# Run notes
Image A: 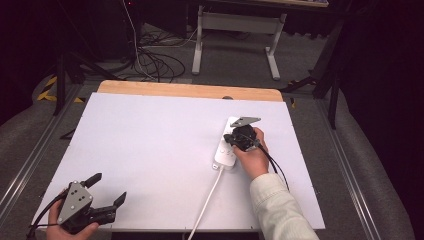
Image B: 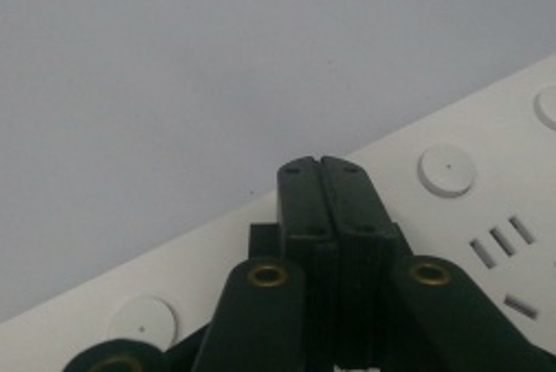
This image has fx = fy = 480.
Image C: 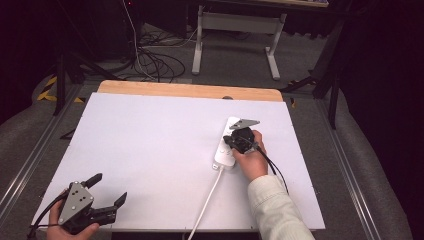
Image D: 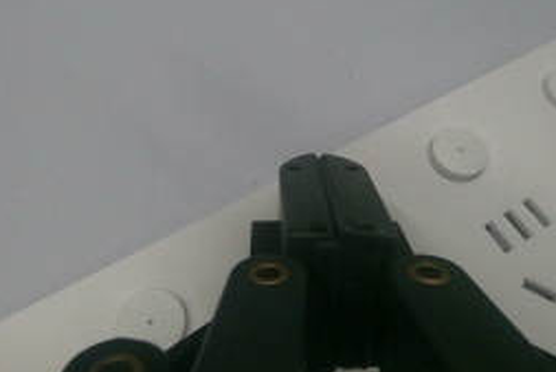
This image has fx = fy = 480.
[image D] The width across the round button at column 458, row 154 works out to 1.5 cm.
